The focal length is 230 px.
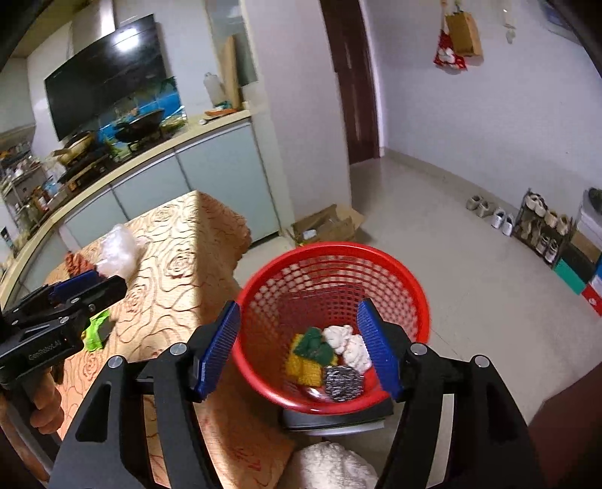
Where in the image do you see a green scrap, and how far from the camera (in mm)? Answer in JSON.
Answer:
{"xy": [314, 344], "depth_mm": 312}

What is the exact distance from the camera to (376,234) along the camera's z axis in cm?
129.3

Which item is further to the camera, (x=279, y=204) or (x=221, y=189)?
(x=279, y=204)

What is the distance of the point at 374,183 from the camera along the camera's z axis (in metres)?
1.74

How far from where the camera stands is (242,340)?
0.22m

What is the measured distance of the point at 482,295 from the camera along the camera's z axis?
2.721 feet

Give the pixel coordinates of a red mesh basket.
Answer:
[392, 263]

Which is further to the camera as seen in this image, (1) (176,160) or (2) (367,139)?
(2) (367,139)

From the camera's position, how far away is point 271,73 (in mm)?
654

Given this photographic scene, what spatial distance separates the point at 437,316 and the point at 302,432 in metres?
0.79

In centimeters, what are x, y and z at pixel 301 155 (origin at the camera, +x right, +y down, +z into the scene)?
(0.8, -37.5, 90.0)

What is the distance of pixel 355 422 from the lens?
268 millimetres

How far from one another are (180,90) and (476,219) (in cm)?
211.8

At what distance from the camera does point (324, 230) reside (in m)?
1.04

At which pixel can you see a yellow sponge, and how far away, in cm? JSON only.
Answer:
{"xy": [301, 367], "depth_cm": 30.3}

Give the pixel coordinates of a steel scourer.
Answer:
[342,384]

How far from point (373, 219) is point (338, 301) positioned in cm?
116.9

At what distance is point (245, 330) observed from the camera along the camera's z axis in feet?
0.77

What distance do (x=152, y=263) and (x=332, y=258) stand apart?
29.0 cm

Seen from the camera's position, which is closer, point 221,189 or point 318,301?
point 318,301

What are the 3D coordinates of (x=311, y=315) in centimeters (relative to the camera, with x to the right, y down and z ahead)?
(1.9, 10.4, 34.4)
